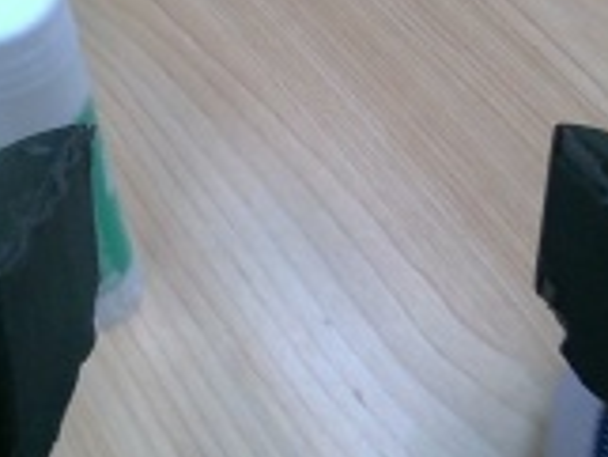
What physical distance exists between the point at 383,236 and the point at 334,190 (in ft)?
0.063

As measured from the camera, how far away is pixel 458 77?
0.248m

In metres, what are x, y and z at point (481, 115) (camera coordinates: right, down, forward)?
(0.051, -0.033, 0.240)

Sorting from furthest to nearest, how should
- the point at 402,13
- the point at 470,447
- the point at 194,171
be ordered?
the point at 402,13 > the point at 194,171 > the point at 470,447

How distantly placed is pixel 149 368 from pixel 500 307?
0.281 feet

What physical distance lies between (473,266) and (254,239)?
56mm

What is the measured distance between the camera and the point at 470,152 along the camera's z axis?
23.2cm

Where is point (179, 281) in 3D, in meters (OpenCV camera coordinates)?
(-0.032, 0.013, 0.209)

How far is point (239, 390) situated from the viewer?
19.3cm

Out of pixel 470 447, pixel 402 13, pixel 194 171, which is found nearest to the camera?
pixel 470 447

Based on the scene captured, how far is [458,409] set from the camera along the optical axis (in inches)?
7.52

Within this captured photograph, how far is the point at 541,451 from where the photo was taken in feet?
0.610

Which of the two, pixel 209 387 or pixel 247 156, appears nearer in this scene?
pixel 209 387

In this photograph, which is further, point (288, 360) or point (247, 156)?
point (247, 156)

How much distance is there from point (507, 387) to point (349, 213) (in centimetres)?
5.9

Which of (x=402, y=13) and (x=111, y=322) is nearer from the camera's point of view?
(x=111, y=322)

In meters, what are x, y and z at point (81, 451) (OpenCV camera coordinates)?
(-0.050, 0.049, 0.185)

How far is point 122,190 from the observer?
0.225 meters

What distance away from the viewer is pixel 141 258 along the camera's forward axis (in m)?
0.213

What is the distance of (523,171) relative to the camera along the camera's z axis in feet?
0.748

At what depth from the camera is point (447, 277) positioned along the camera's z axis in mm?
210

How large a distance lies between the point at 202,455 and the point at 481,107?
12.6 centimetres

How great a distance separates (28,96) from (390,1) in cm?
16.2
